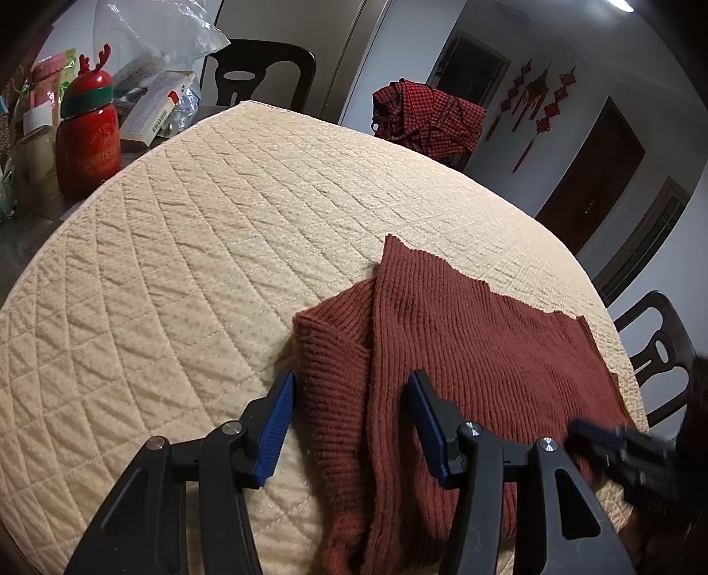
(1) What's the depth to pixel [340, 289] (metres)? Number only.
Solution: 0.180
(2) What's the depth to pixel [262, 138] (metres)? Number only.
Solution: 0.321
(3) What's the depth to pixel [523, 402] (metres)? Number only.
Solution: 0.136
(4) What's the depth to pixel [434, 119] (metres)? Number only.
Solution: 0.879
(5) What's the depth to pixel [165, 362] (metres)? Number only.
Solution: 0.109
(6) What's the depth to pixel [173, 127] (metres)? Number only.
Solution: 0.263
